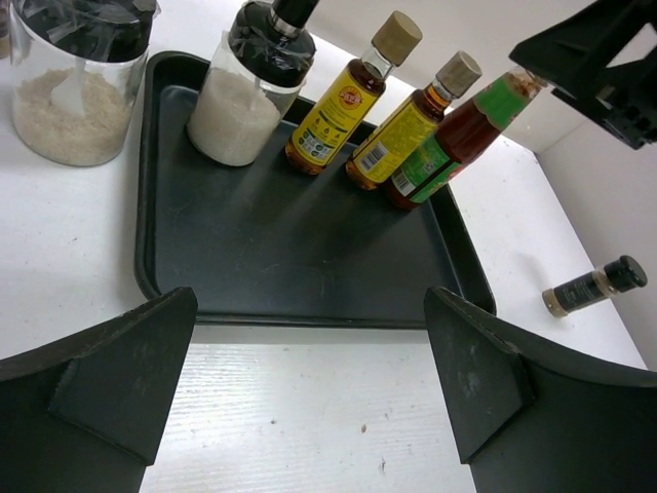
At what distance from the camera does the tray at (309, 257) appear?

332 millimeters

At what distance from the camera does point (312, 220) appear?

357 millimeters

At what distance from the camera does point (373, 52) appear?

297 millimeters

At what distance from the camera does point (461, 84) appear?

327 millimeters

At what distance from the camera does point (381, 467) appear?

274 millimeters

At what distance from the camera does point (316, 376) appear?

281 millimeters

